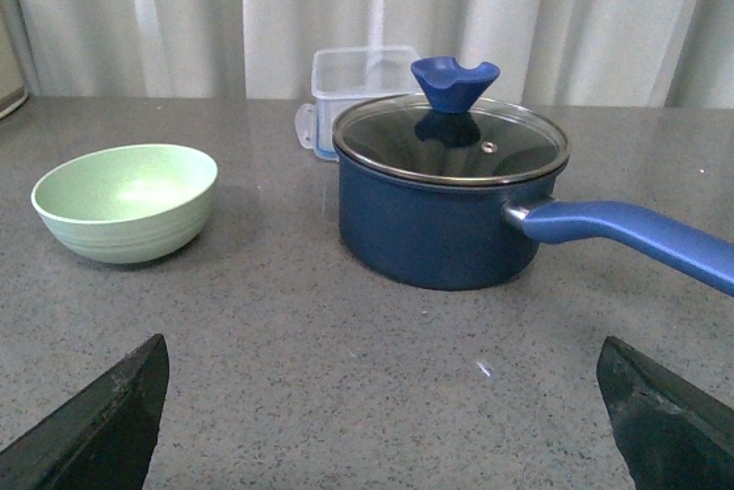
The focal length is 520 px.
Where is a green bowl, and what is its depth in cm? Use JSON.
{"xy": [126, 201], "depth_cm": 44.4}
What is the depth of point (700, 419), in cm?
7.6
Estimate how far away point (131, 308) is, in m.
0.346
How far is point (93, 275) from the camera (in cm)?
37.8
